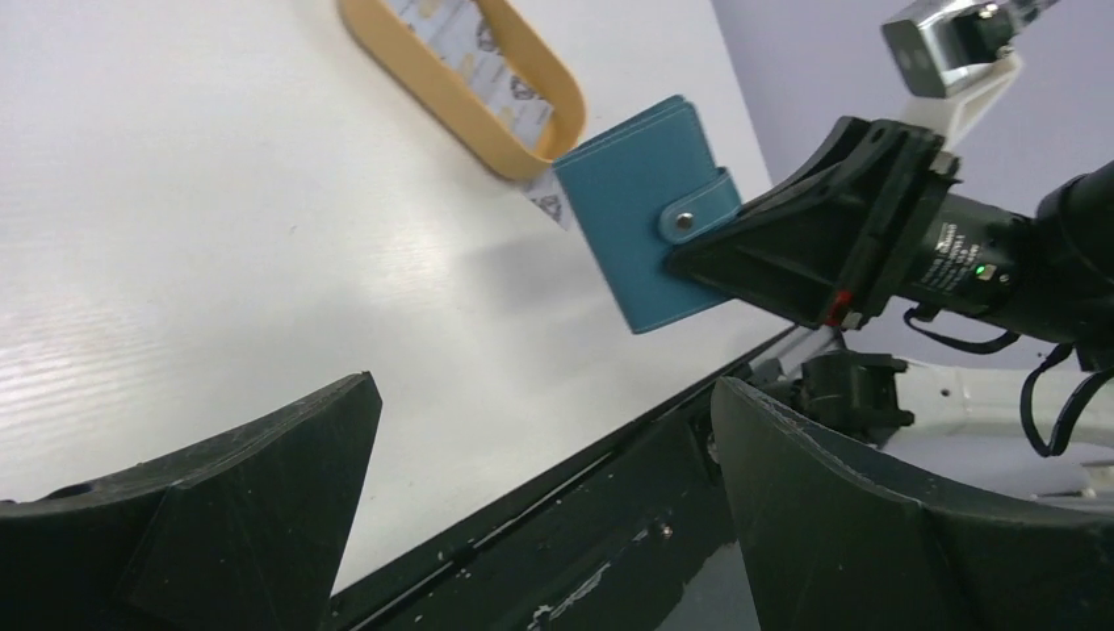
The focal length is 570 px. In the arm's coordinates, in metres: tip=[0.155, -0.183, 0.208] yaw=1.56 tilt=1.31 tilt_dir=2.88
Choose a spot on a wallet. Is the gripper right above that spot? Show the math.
Wallet: at (652, 193)
Spot straight below the gripper: (290, 445)
Offset right in the image ≈ 0.105 m
Offset up in the image ≈ 0.120 m
Image right, in the arm's axes = (cos(yaw), sin(yaw)) = (cos(1.56), sin(1.56)) = (0.011, 1.000)
Image up, in the arm's axes = (-sin(yaw), cos(yaw)) = (-1.000, 0.011)
Move = offset right × image right + offset up × image up = 0.105 × (0.011, 1.000) + 0.120 × (-1.000, 0.011) = (-0.119, 0.106) m
Target = tip + move = (0.155, -0.183) + (-0.119, 0.106) = (0.036, -0.077) m
Length of the move = √((-0.119)² + 0.106²) = 0.159 m
Lined up (within 0.02 m)? 0.159 ≥ 0.02, so no
